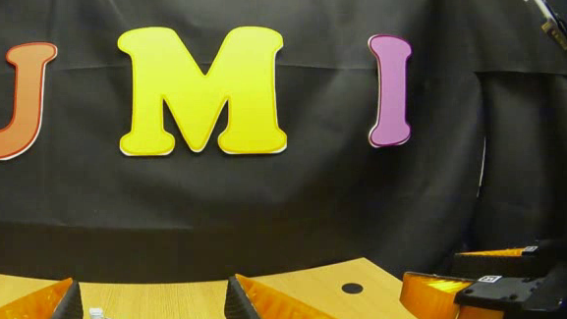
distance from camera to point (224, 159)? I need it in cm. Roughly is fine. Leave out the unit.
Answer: 59
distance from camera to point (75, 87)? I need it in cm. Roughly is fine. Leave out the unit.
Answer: 48
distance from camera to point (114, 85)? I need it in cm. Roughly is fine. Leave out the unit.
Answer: 52
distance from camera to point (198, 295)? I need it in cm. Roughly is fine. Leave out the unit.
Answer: 53
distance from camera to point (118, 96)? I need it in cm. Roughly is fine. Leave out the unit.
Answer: 52
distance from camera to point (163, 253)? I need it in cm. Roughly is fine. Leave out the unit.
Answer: 54
